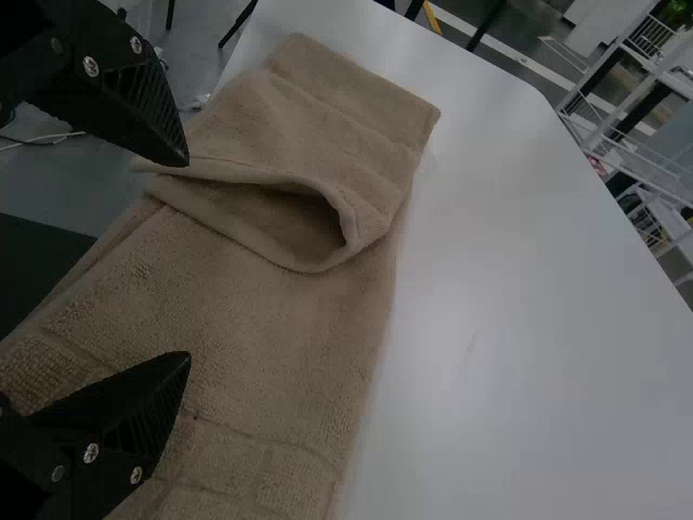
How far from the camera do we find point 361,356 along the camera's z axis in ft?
0.807

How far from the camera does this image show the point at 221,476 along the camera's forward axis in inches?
6.99

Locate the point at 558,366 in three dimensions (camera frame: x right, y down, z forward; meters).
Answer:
(0.165, 0.087, 0.338)

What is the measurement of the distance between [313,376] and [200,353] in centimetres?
5.9

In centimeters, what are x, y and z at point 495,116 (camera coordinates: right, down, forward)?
(23.0, -22.6, 68.0)

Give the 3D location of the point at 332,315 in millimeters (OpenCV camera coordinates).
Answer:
(-11, 35, 259)

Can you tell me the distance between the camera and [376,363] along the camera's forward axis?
255 mm

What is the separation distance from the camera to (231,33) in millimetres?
2118

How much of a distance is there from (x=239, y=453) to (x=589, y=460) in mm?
238

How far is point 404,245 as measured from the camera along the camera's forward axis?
0.357 m

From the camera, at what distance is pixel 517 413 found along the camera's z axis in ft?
0.939

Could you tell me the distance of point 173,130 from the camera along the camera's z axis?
15.3cm

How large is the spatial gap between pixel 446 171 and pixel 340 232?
8.83 inches

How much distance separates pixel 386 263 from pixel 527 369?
136 mm

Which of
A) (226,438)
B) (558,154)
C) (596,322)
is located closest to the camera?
(226,438)

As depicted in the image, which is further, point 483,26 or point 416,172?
point 483,26

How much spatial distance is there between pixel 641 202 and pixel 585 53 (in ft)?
19.854

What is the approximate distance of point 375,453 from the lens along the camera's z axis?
0.226 m

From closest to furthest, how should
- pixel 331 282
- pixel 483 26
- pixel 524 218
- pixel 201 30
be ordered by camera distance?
pixel 331 282, pixel 524 218, pixel 483 26, pixel 201 30

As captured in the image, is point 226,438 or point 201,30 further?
point 201,30

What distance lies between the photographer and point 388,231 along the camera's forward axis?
327 millimetres

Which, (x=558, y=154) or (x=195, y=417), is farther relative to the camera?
(x=558, y=154)

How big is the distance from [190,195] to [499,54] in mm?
5426
